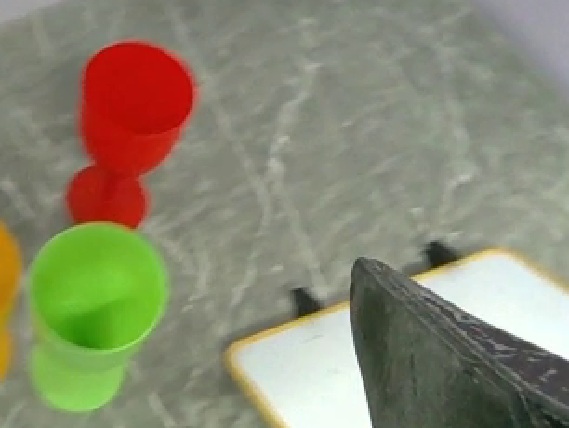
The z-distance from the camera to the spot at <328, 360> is 58 centimetres.
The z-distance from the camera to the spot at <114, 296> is 50 centimetres.
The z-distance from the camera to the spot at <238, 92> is 75 centimetres.
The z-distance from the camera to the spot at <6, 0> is 67 centimetres.
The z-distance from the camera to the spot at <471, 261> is 70 centimetres.
